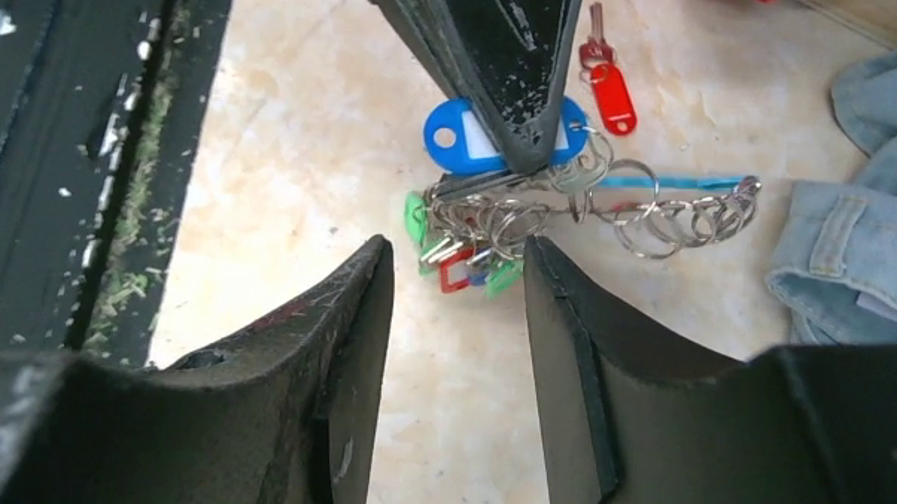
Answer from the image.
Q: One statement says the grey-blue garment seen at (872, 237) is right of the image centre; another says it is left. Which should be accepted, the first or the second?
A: the first
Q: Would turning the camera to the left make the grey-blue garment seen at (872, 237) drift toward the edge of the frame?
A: yes
